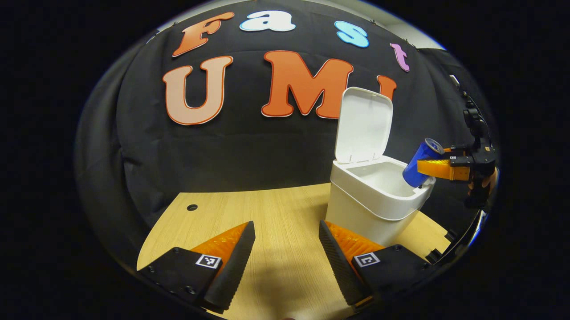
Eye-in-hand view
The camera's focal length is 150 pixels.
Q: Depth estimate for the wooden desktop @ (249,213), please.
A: 0.510 m.
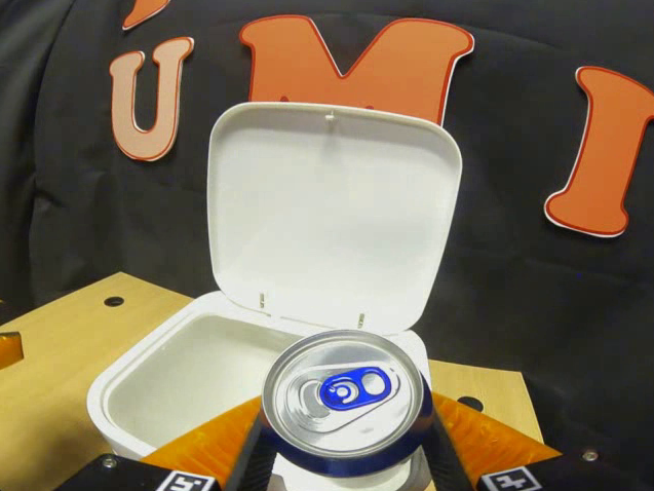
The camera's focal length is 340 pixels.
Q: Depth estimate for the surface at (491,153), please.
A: 0.389 m.
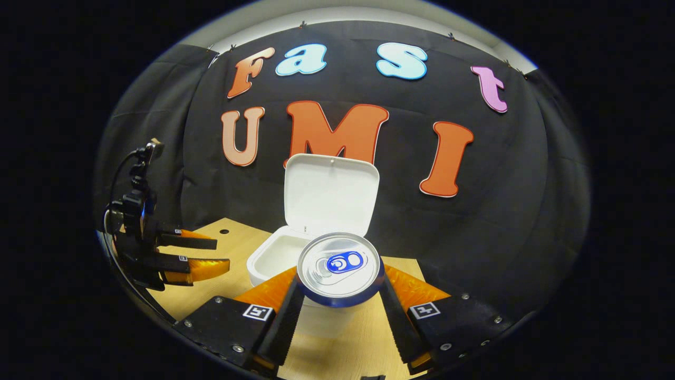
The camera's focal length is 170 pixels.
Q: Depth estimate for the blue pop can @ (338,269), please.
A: 0.116 m.
